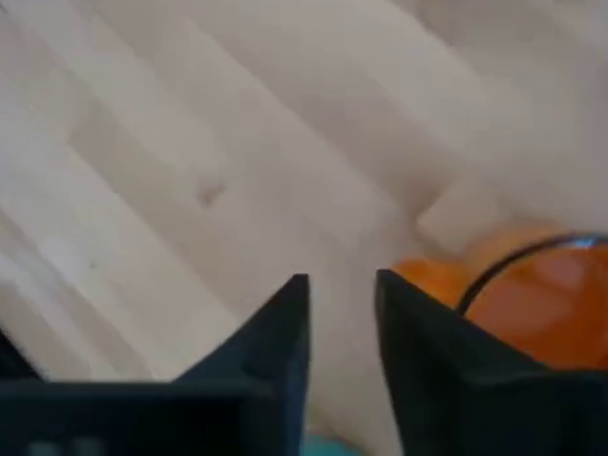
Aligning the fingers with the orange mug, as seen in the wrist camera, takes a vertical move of 7.4 centimeters down.
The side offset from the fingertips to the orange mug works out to 15.9 centimeters to the right.
